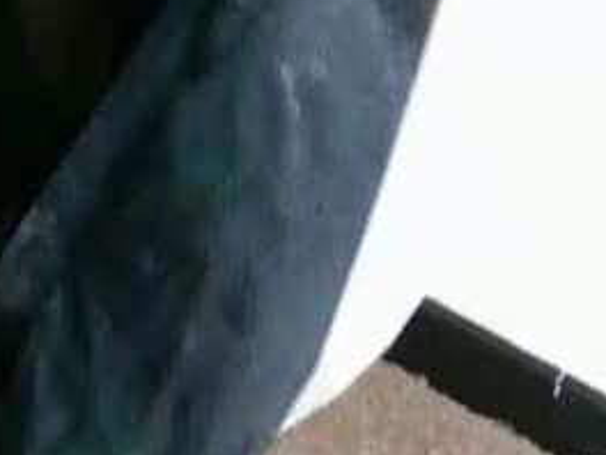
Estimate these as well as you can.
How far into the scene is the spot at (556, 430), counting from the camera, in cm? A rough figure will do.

55

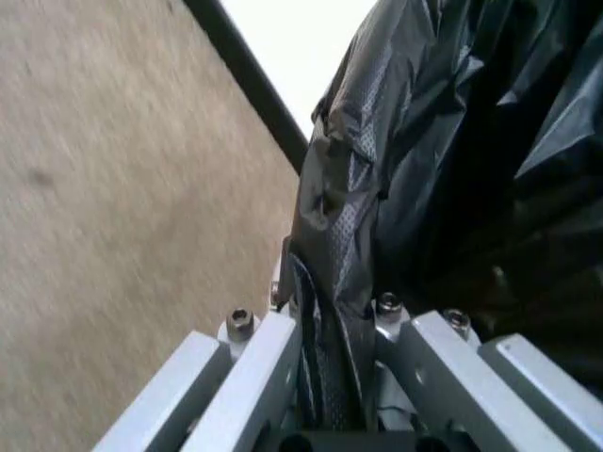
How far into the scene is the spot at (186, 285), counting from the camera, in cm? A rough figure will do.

39

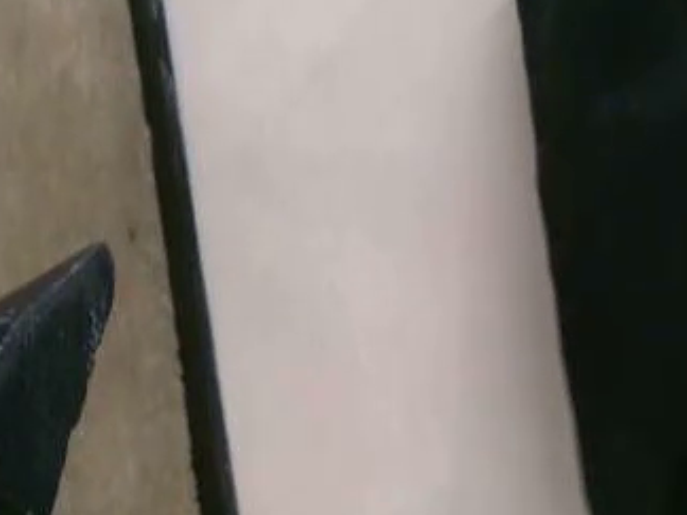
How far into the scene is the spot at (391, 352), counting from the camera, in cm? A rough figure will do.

42

